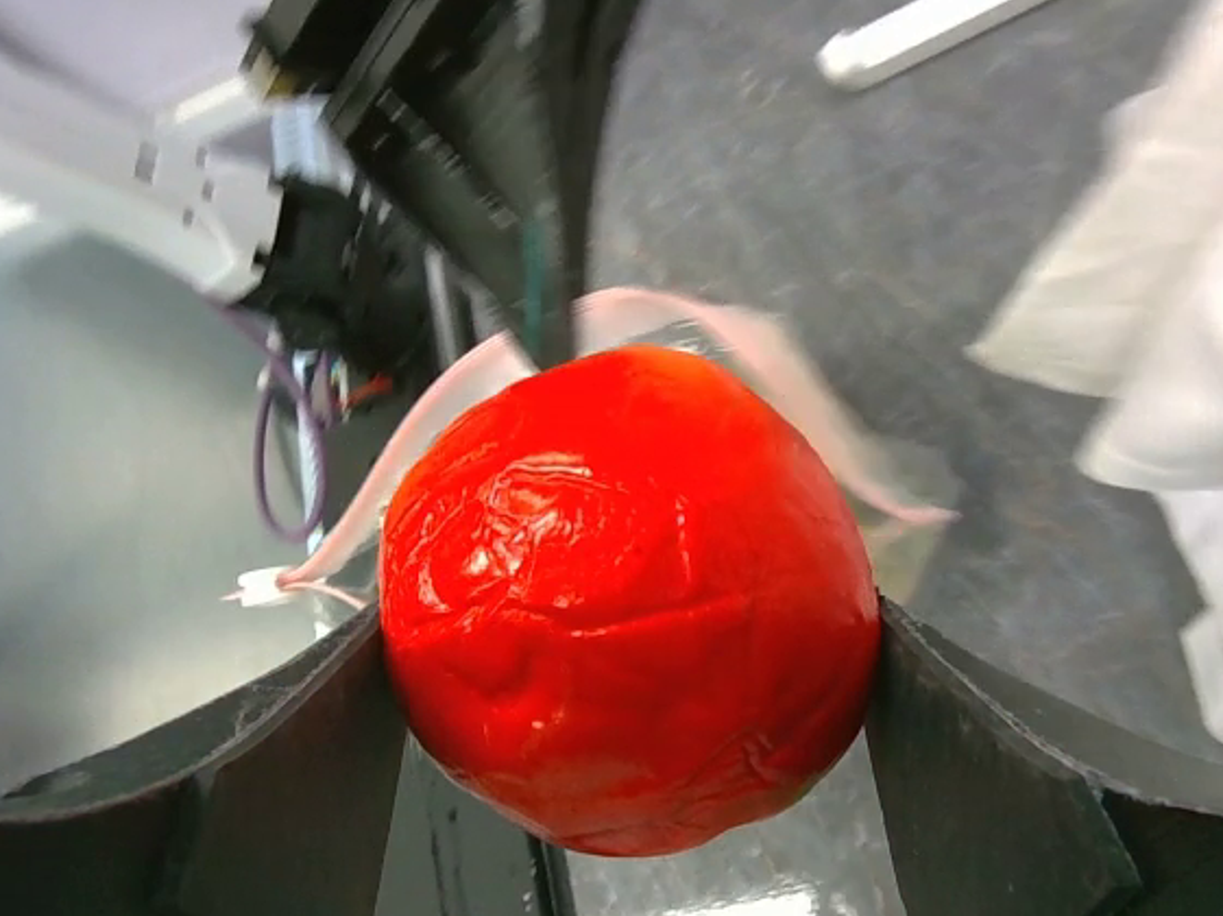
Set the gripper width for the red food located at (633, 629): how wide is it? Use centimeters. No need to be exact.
About 7 cm across.
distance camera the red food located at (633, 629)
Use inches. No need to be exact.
Estimated at 4 in.
